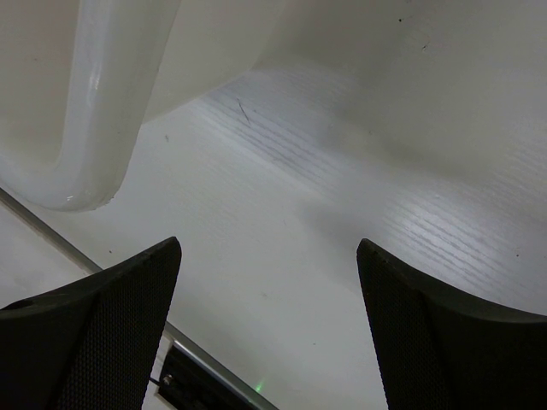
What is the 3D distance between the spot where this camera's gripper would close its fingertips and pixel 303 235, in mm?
80

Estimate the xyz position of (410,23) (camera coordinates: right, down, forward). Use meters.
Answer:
(0.059, -0.082, 0.152)

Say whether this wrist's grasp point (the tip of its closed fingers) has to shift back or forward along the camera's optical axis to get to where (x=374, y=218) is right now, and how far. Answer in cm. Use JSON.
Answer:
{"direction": "forward", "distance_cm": 4.8}

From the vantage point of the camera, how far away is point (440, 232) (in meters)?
0.18

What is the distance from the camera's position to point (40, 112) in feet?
0.41

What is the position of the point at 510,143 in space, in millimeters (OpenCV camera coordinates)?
(105, -27, 152)

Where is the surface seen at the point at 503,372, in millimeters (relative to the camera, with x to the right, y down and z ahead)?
(38, 29, 56)

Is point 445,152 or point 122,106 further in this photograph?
point 445,152

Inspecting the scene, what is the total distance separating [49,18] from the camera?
156 mm

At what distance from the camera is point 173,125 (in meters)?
0.24

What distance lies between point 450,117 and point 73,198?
0.16 meters

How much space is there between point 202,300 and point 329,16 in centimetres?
25.0

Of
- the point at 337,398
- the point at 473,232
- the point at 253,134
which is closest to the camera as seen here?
the point at 473,232

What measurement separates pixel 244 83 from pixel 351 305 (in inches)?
6.38

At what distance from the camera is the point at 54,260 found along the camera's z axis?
1.314 feet

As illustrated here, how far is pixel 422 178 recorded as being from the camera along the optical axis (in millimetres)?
176

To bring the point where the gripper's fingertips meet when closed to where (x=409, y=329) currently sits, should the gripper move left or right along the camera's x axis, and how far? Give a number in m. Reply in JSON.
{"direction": "right", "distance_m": 0.040}

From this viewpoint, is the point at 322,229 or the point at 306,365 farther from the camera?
the point at 306,365

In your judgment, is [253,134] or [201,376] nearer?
[253,134]

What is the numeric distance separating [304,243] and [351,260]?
0.03m

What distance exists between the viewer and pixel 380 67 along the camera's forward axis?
0.540 feet

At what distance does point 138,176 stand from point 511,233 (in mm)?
263

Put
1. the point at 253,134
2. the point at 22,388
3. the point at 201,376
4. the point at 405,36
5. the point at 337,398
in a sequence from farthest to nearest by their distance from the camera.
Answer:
1. the point at 201,376
2. the point at 337,398
3. the point at 253,134
4. the point at 405,36
5. the point at 22,388

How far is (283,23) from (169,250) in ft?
0.43

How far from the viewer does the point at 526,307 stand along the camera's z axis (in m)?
0.18

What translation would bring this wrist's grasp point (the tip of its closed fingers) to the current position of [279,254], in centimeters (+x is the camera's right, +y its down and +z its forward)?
(0.4, 1.8, 9.4)

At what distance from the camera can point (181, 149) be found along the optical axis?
246mm
